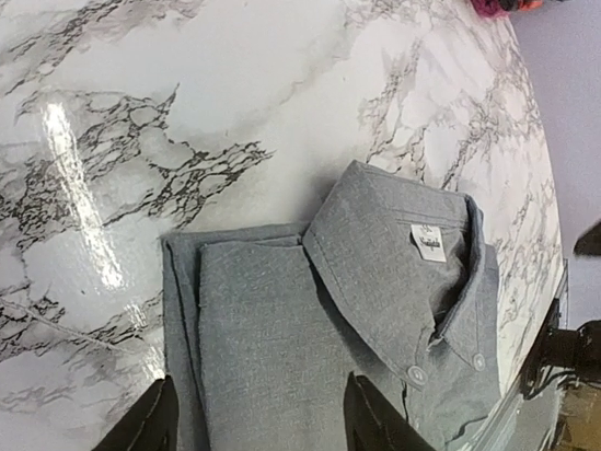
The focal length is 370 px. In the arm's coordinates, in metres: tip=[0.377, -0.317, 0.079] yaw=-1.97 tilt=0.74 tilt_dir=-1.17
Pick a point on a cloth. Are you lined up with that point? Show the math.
Cloth: at (278, 311)
Where the gripper would land if lowered vertically: (175, 336)
Gap right in the picture ≈ 0.044 m
Gap up in the picture ≈ 0.010 m
Picture right, in the arm's axes = (cos(yaw), sin(yaw)) = (cos(-1.97), sin(-1.97)) = (-0.389, -0.921)
Picture up, in the arm's axes = (-sin(yaw), cos(yaw)) = (0.921, -0.389)
Move = gap right × picture right + gap up × picture up = 0.044 × (-0.389, -0.921) + 0.010 × (0.921, -0.389) = (-0.008, -0.044) m
Target = tip + move = (0.377, -0.317) + (-0.008, -0.044) = (0.369, -0.361) m
Distance to move = √((-0.008)² + (-0.044)²) = 0.045 m
Lined up (within 0.02 m)? 0.045 ≥ 0.02, so no
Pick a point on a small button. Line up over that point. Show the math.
Small button: at (417, 374)
Where the gripper would land if lowered vertically: (175, 336)
Gap right in the picture ≈ 0.111 m
Gap up in the picture ≈ -0.032 m
Picture right, in the arm's axes = (cos(yaw), sin(yaw)) = (cos(-1.97), sin(-1.97)) = (-0.389, -0.921)
Picture up, in the arm's axes = (-sin(yaw), cos(yaw)) = (0.921, -0.389)
Move = gap right × picture right + gap up × picture up = 0.111 × (-0.389, -0.921) + (-0.032) × (0.921, -0.389) = (-0.073, -0.090) m
Target = tip + move = (0.377, -0.317) + (-0.073, -0.090) = (0.304, -0.407) m
Distance to move = √((-0.073)² + (-0.090)²) = 0.116 m
Lined up before moving (within 0.02 m)? 0.116 ≥ 0.02, so no
